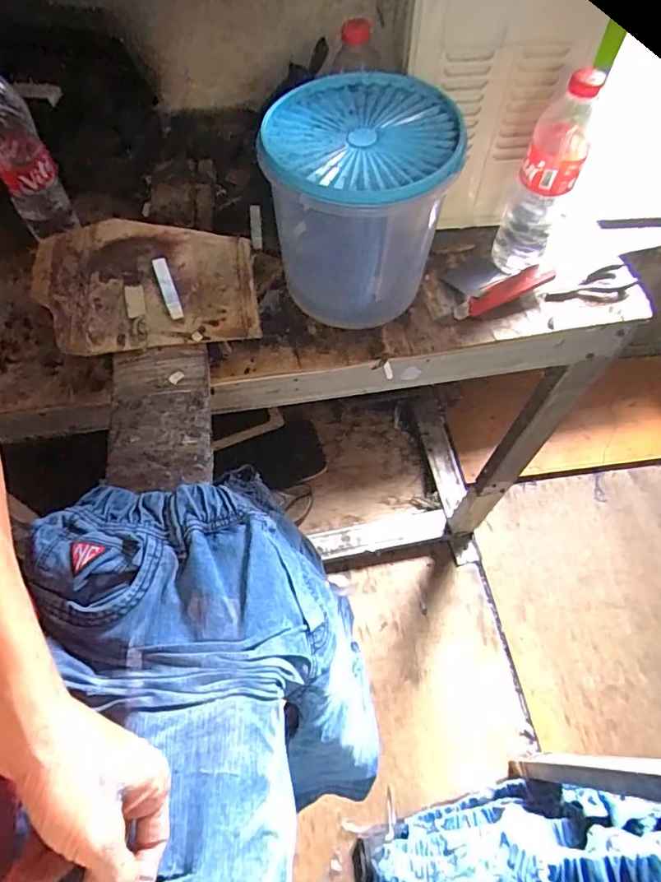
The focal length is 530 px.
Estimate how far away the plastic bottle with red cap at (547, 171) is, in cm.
59.8
